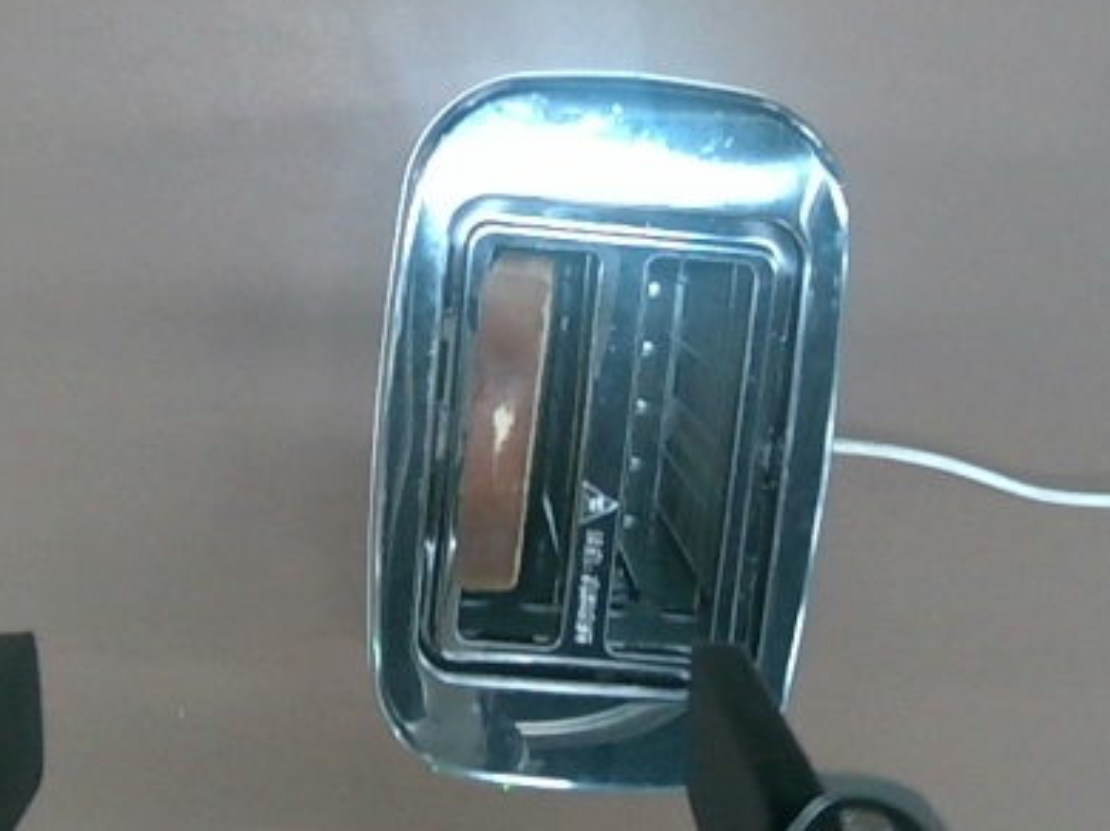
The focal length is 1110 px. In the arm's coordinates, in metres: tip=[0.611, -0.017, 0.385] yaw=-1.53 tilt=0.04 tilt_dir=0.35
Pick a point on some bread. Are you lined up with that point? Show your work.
Bread: at (513, 402)
Spot straight below the gripper: (419, 396)
Error right in the picture ≈ 0.032 m
Error up in the picture ≈ -0.003 m
Picture right, in the arm's axes = (cos(yaw), sin(yaw)) = (cos(-1.53), sin(-1.53)) = (0.041, -0.999)
Picture up, in the arm's axes = (-sin(yaw), cos(yaw)) = (0.999, 0.041)
Move = error right · picture right + error up · picture up = 0.032 · (0.041, -0.999) + (-0.003) · (0.999, 0.041) = (-0.002, -0.032) m
New position = tip + move = (0.611, -0.017) + (-0.002, -0.032) = (0.609, -0.049) m
Distance to move = √((-0.002)² + (-0.032)²) = 0.032 m
Lined up (within 0.02 m)? 0.032 ≥ 0.02, so no
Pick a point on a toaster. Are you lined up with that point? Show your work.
Toaster: at (601, 433)
Spot straight below the gripper: (419, 396)
Error right in the picture ≈ 0.061 m
Error up in the picture ≈ -0.016 m
Picture right, in the arm's axes = (cos(yaw), sin(yaw)) = (cos(-1.53), sin(-1.53)) = (0.041, -0.999)
Picture up, in the arm's axes = (-sin(yaw), cos(yaw)) = (0.999, 0.041)
Move = error right · picture right + error up · picture up = 0.061 · (0.041, -0.999) + (-0.016) · (0.999, 0.041) = (-0.013, -0.062) m
New position = tip + move = (0.611, -0.017) + (-0.013, -0.062) = (0.598, -0.079) m
Distance to move = √((-0.013)² + (-0.062)²) = 0.063 m
Lined up (within 0.02 m)? 0.063 ≥ 0.02, so no
